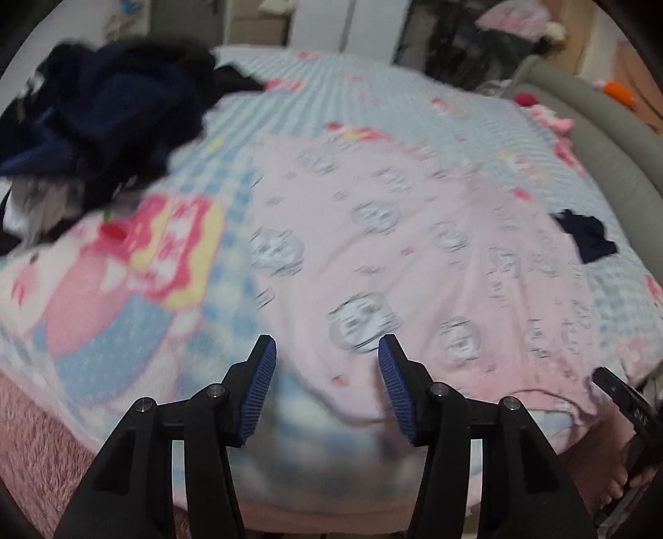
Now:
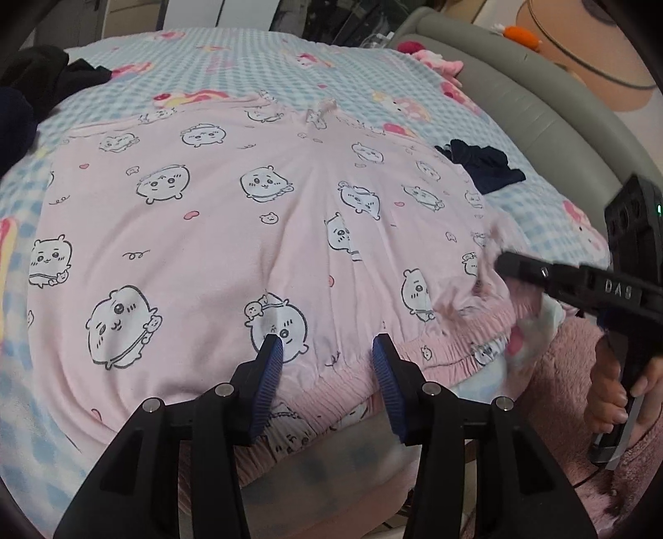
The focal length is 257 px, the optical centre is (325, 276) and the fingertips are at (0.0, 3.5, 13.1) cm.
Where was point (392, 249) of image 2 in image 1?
[523, 303]
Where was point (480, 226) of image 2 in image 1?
[579, 295]
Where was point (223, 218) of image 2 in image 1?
[426, 259]
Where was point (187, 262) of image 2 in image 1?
[408, 286]
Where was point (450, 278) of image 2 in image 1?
[556, 331]
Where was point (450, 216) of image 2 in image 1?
[559, 283]
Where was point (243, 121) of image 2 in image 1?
[419, 173]
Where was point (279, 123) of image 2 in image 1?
[446, 180]
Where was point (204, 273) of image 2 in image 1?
[419, 297]
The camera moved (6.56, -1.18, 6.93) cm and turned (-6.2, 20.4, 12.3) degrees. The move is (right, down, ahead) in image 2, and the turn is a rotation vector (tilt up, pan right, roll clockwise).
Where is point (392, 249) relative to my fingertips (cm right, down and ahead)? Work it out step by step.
Match in image 1: (523, 303)
Lens distortion: too large to triangulate
Estimated depth: about 18.7 cm
Right of the camera: about 5.1 cm
Down from the camera: about -2.0 cm
From the fingertips = (right, down, depth) - fingertips = (5.1, -2.0, 18.7) - (0.0, 3.5, 13.1) = (5.1, -5.5, 5.6) cm
If I closed now, would that point be between the fingertips? no
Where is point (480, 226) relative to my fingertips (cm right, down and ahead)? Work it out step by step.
Match in image 1: (579, 295)
Lens distortion: too large to triangulate
Estimated depth: about 26.6 cm
Right of the camera: about 18.9 cm
Down from the camera: about -6.1 cm
From the fingertips = (right, down, depth) - fingertips = (18.9, -6.1, 26.6) - (0.0, 3.5, 13.1) = (18.9, -9.6, 13.5) cm
If I closed now, would that point be between the fingertips? no
